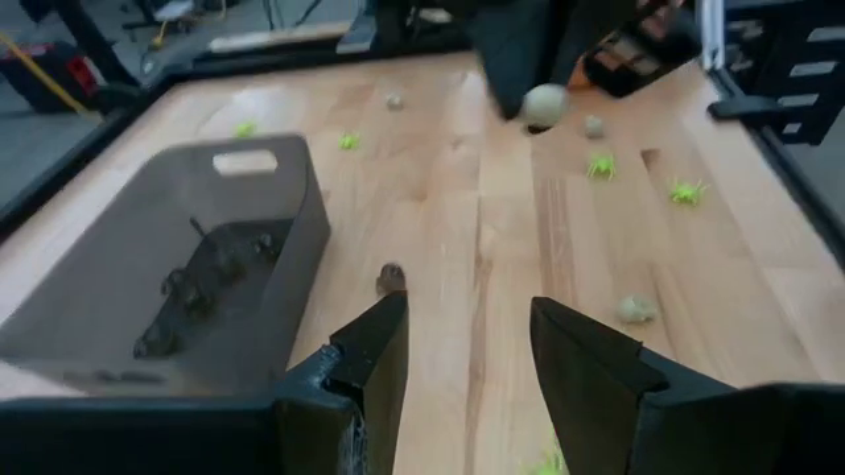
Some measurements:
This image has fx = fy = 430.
For this image, determine the depth of the dark grey plastic tray at <160, 316>. Report lengths in cm. No need to be exact. Answer in a sentence.
I'd say 33 centimeters.
What side-to-side motion aligns the claw with the dark grey plastic tray at <160, 316> in cm? No need to be exact. Reply in plain English.
22 centimeters to the left to line up with the dark grey plastic tray at <160, 316>.
wrist view, fingers at the dark grey plastic tray at <160, 316>, up or down? Answer in a sentence.
Go down to aim at the dark grey plastic tray at <160, 316>.
